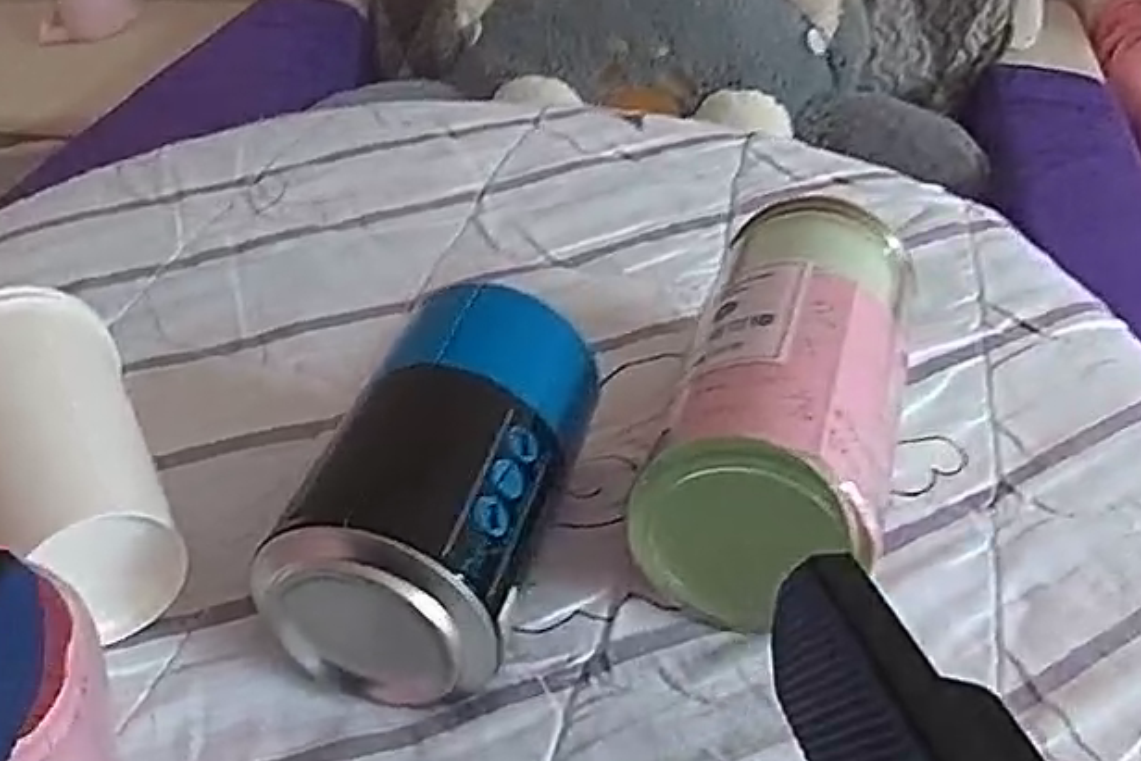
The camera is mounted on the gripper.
Q1. Tell me how wide the blue-and-black can located at (399,554) is.
(a) 0.027 m
(b) 0.059 m
A1. (b) 0.059 m

Q2. What is the distance between the camera and the blue-and-black can located at (399,554)?
(a) 0.093 m
(b) 0.424 m
(c) 0.256 m
(d) 0.154 m
A2. (c) 0.256 m

Q3. Report the depth value at the white paper cup located at (17,411).
(a) 0.066 m
(b) 0.142 m
(c) 0.308 m
A3. (c) 0.308 m

